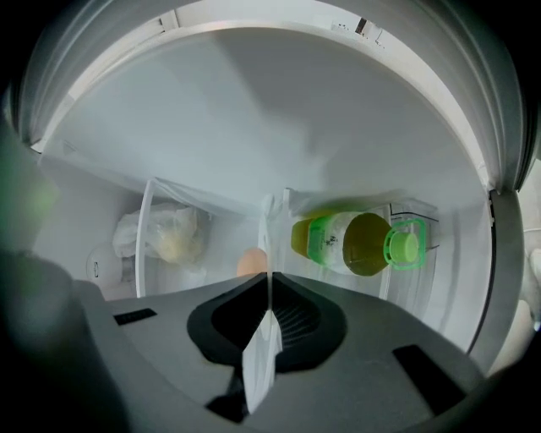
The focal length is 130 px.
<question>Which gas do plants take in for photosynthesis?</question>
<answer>Carbon dioxide.</answer>
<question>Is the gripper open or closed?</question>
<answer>It looks closed.</answer>
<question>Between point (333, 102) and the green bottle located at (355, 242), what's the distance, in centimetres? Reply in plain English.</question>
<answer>Straight-line distance, point (333, 102) to the green bottle located at (355, 242): 14.2 cm.</answer>
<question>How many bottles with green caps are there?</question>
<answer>There is one bottle with a green cap.</answer>
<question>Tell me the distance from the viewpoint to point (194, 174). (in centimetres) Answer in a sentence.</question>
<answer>Point (194, 174) has a depth from the camera of 14.2 cm.</answer>
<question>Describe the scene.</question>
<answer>A wide-angle view looks into a pale compartment that resembles the inside of a fridge. Clear bins hold a bottle of yellowish liquid and a plastic bag with something pale inside, and a rounded tan object sits near the middle. The grey and black gripper fills the lower part of the view.</answer>
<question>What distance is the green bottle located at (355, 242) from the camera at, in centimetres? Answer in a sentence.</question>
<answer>The z-distance from the camera to the green bottle located at (355, 242) is 13.4 cm.</answer>
